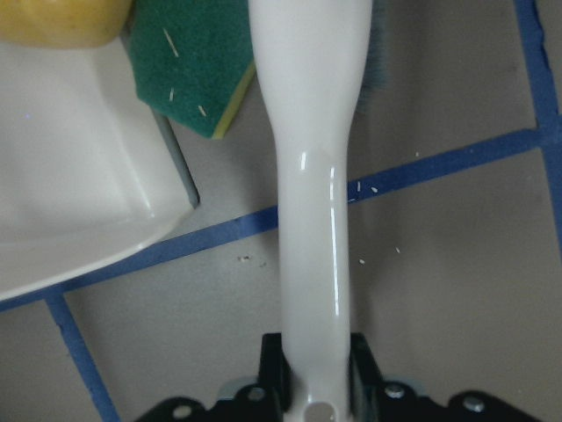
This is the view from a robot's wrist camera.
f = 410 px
Need depth of point x=282, y=352 from the camera.
Answer:
The depth is 14.2 centimeters.
What's the depth of point x=245, y=80 in this frame?
Answer:
Approximately 17.1 centimeters.
In this picture, how far from the camera is point x=464, y=170?
Answer:
Estimated at 17.7 centimeters.
what is distance of point x=31, y=251 to the camera
Answer:
About 18.8 centimeters from the camera.
Would you say point x=206, y=47 lies more than 28 centimeters from where the camera is?
Answer:
no
How far is point x=126, y=328 from me, looking through this camera?
Answer:
20.0 centimeters, roughly.
